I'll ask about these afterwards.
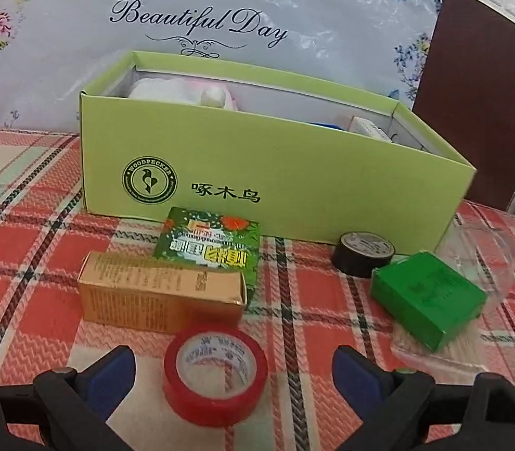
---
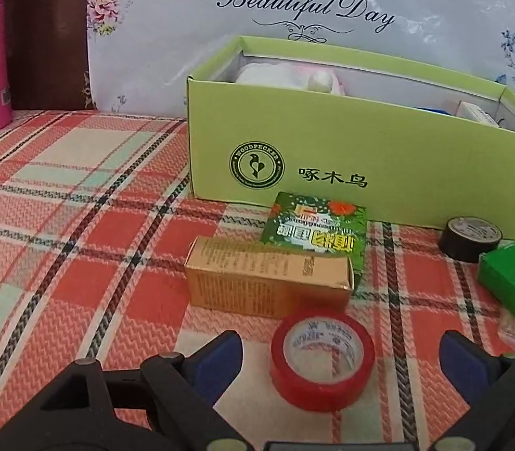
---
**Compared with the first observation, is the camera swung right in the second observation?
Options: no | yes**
no

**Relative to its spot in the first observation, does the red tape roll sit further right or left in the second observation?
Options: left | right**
right

